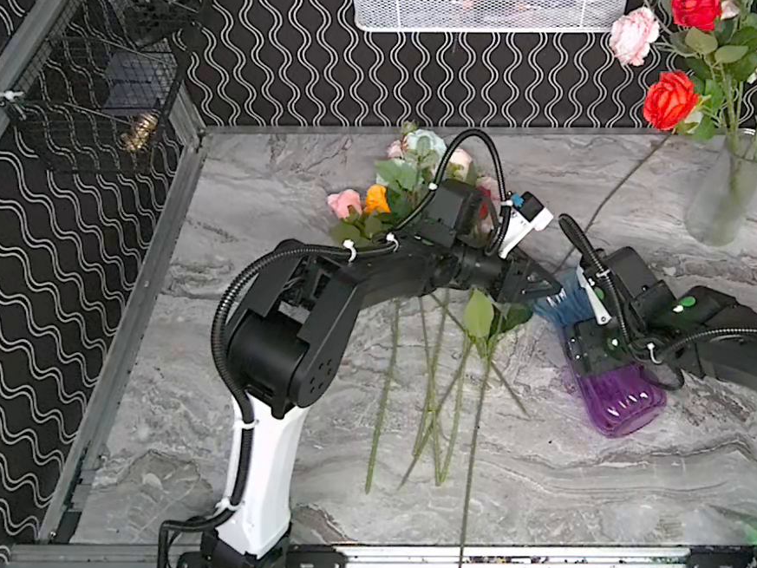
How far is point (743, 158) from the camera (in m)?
0.96
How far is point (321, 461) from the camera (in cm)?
85.2
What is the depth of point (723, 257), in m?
1.05
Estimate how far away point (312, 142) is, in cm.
120.7
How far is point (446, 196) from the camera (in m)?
0.82
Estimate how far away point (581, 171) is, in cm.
116.8
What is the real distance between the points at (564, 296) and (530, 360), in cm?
11.2
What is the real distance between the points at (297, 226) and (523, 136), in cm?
44.4
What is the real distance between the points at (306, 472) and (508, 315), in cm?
35.0
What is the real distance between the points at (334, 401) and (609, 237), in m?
0.51
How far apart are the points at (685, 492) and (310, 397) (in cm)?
53.6
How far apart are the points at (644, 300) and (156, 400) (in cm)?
68.0
